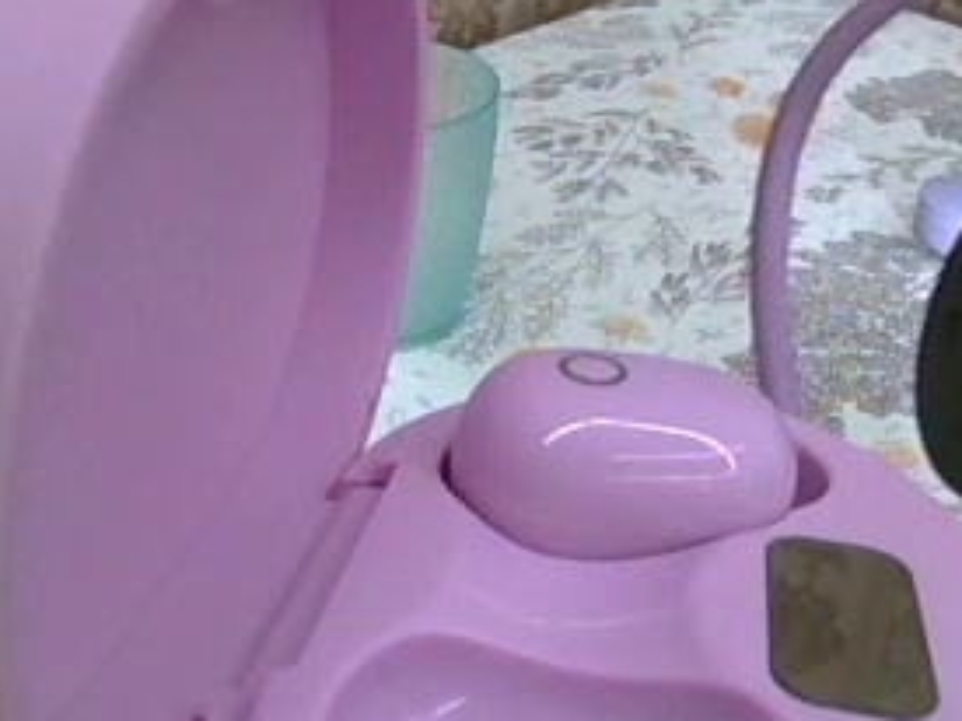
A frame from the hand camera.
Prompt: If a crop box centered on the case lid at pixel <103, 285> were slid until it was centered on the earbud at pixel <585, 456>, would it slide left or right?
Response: Right.

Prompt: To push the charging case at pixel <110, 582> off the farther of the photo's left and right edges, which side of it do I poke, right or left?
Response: Left.

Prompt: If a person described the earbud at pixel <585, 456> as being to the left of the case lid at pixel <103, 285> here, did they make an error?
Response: Yes.

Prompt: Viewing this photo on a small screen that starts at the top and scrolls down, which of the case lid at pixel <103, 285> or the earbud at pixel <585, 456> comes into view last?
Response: The earbud.

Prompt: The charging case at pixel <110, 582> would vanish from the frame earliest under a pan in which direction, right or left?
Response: Right.

